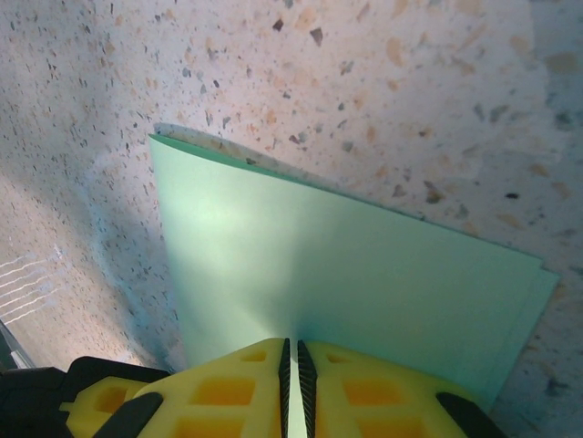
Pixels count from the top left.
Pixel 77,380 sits 5.2 in from the camera.
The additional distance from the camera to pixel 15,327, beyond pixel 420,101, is 17.4 in.
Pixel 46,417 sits 4.7 in from the camera.
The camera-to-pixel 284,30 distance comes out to 2.5 in.
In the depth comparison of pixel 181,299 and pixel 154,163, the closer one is pixel 154,163.
